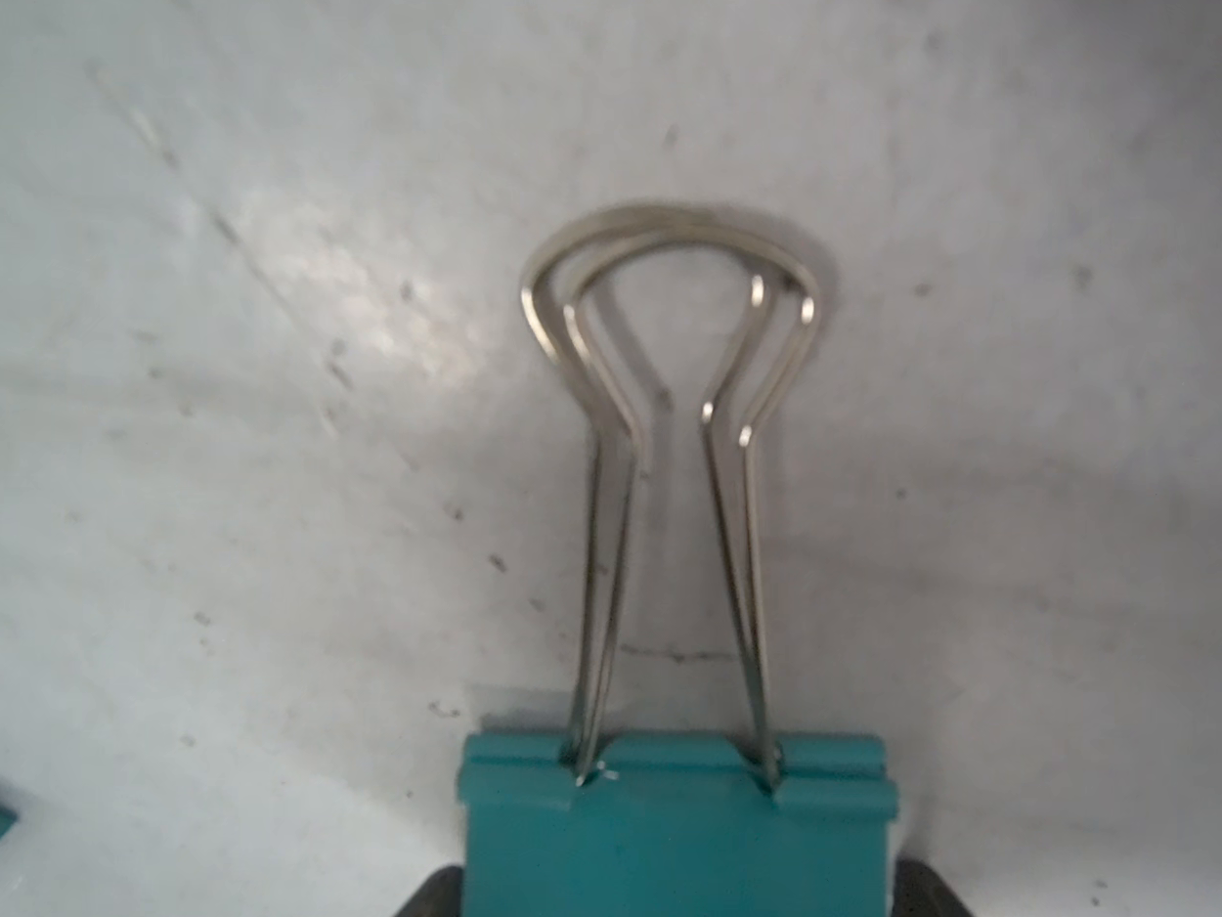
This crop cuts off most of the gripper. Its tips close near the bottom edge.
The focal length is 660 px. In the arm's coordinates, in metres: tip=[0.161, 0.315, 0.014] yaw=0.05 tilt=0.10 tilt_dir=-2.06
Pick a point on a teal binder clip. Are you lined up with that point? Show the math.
Teal binder clip: at (673, 887)
Spot straight below the gripper: (690, 885)
Error right in the image ~ -0.001 m
Error up in the image ~ 0.018 m
Image right, in the arm's axes = (cos(yaw), sin(yaw)) = (cos(0.05), sin(0.05)) = (0.999, 0.050)
Image up, in the arm's axes = (-sin(yaw), cos(yaw)) = (-0.050, 0.999)
Move = error right * image right + error up * image up = -0.001 * (0.999, 0.050) + 0.018 * (-0.050, 0.999) = (-0.002, 0.018) m
Goal = tip + move = (0.161, 0.315) + (-0.002, 0.018) = (0.159, 0.333) m
Length of the move = sqrt((-0.002)**2 + 0.018**2) = 0.018 m
Lined up (within 0.02 m)? 0.018 < 0.02, so yes
